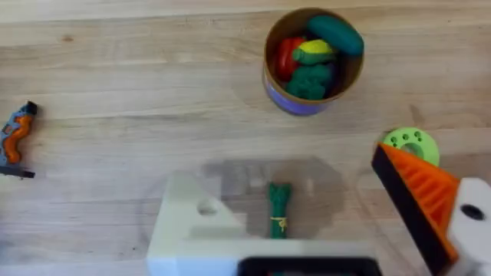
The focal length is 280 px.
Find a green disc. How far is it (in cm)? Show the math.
Pixel: (408, 139)
Edges: (392, 131), (438, 152)
Apparent span = sqrt((438 - 392)^2 + (152 - 131)^2) = 51 px
True span: about 7.6 cm
Depth = focal length * true span / apparent span = 280 * 7.6 / 51 = 41.7 cm
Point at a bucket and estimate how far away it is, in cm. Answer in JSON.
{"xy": [290, 26], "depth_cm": 41.6}
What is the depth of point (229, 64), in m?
0.485
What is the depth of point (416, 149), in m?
0.442
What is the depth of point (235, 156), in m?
0.456
